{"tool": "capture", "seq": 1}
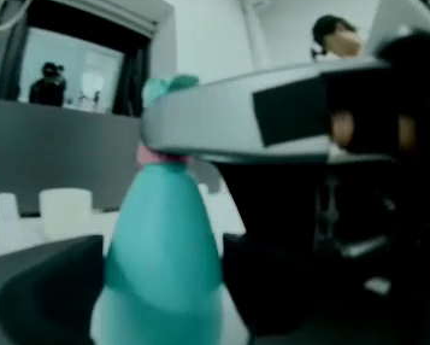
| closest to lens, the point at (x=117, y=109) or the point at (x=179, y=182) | the point at (x=179, y=182) |
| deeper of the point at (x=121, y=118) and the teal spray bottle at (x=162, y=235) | the point at (x=121, y=118) |
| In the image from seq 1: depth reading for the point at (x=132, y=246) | 9.1 centimetres |
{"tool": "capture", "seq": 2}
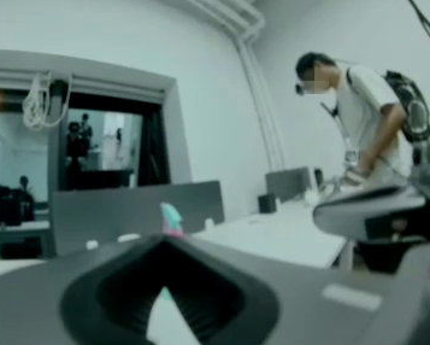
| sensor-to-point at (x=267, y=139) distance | 188.4 centimetres |
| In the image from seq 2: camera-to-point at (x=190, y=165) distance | 113.2 centimetres |
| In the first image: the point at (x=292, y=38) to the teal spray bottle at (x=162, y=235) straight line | 230.8 centimetres |
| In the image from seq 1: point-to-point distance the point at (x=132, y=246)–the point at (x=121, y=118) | 39.3 centimetres |
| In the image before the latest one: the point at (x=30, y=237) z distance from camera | 19.5 centimetres |
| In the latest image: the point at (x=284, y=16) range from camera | 181.7 centimetres |
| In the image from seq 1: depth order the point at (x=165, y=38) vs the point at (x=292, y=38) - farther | the point at (x=292, y=38) |
